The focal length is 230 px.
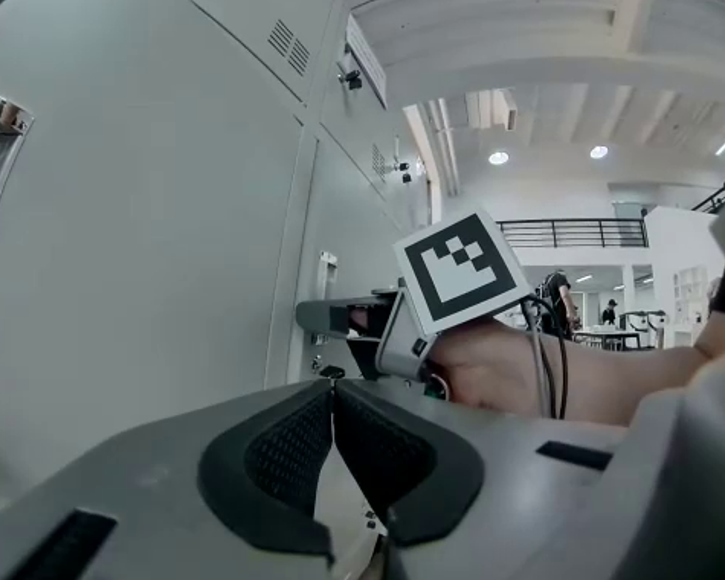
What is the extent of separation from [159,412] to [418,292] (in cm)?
18.1

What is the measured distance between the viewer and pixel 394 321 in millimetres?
147

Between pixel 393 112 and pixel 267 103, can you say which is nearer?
pixel 267 103

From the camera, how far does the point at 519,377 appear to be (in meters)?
0.14

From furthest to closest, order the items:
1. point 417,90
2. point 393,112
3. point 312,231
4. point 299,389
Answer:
point 417,90 → point 393,112 → point 312,231 → point 299,389

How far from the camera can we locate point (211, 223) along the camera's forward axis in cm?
13.7

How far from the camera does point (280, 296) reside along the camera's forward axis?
0.21 meters

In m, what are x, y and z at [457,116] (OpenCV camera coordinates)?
(2.178, -3.662, 4.131)

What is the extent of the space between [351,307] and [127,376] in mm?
160

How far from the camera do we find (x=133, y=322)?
0.299 ft

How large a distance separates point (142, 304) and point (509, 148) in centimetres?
692.7

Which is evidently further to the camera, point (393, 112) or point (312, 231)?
point (393, 112)

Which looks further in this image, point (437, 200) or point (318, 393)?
point (437, 200)

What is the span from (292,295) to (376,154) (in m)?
0.37

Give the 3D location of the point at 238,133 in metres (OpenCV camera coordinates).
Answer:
(-0.099, -0.129, 0.147)

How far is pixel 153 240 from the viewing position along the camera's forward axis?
99mm

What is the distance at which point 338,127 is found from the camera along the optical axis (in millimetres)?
299

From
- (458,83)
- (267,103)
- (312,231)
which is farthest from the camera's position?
(458,83)

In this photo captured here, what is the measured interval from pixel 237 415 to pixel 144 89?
0.18 m

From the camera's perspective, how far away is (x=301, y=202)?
0.767 feet

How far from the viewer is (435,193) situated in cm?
603.9

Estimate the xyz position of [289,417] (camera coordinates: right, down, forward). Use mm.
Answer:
(-24, 45, 73)

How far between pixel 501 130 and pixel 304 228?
630.2cm
